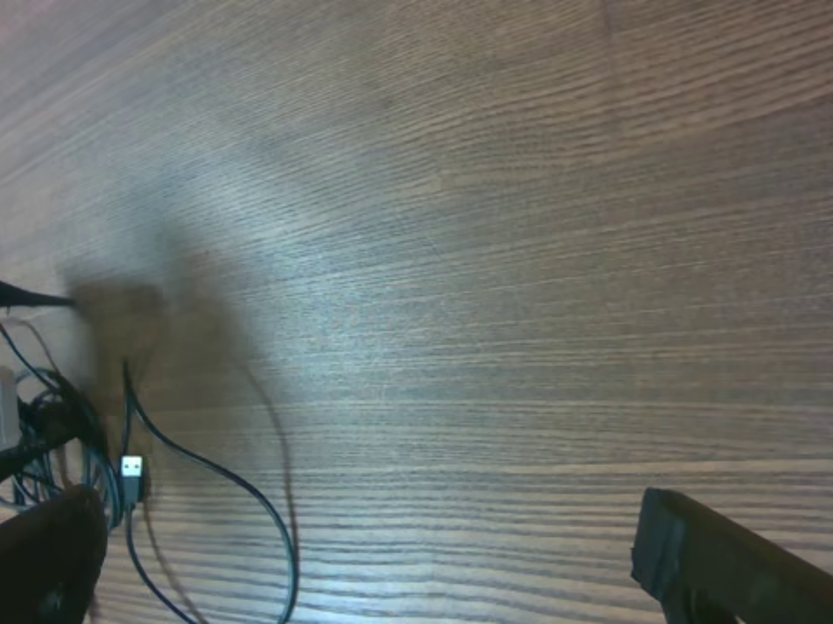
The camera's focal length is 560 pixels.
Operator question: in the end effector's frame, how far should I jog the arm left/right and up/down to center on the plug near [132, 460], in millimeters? Left: 160 millimeters, down: 166 millimeters
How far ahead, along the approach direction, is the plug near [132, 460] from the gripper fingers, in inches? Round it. 8 inches
